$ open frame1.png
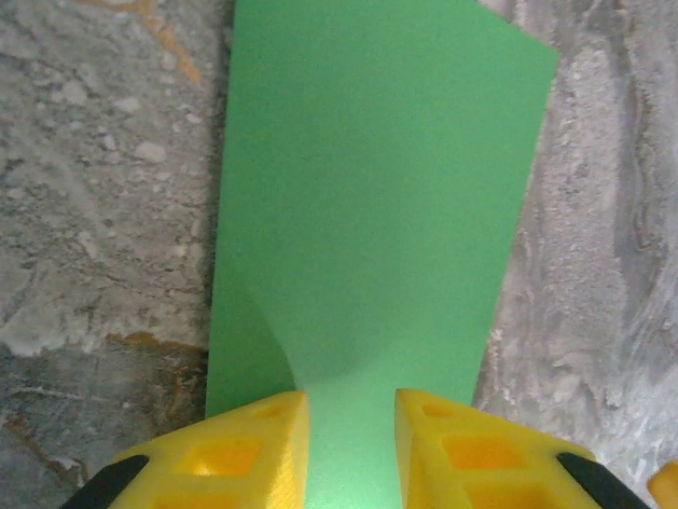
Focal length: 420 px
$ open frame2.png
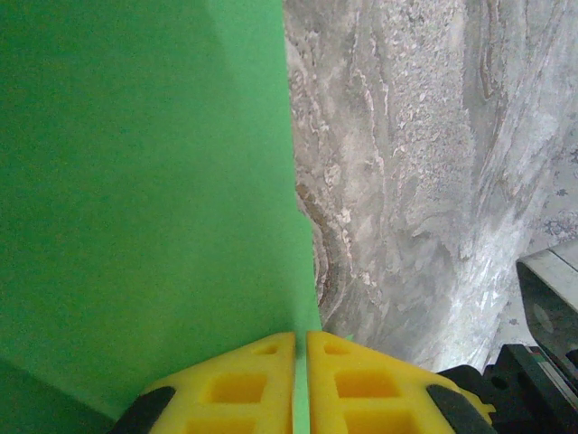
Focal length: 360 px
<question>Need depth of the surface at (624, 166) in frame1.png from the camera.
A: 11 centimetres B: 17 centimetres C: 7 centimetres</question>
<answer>B</answer>
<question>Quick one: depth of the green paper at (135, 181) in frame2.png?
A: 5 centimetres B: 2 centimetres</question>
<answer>A</answer>
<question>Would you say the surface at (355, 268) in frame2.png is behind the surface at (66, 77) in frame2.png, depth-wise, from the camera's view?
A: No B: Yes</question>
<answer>B</answer>
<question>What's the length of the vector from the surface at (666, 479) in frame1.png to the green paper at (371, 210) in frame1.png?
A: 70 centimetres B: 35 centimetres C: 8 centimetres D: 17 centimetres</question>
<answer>D</answer>
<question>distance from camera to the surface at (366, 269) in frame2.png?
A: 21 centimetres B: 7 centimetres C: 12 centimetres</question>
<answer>C</answer>
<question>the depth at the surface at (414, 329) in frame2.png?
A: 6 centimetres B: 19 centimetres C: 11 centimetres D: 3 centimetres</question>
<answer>B</answer>
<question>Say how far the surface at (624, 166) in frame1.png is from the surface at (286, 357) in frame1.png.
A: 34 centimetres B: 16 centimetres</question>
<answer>B</answer>
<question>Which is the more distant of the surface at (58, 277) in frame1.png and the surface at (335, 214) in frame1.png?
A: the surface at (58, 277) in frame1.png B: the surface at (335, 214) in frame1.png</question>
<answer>B</answer>
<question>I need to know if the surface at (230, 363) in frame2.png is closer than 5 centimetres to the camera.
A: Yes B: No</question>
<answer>B</answer>
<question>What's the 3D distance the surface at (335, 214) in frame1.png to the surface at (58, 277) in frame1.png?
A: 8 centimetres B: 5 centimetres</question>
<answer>B</answer>
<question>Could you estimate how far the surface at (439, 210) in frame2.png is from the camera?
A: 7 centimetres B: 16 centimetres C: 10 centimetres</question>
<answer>B</answer>
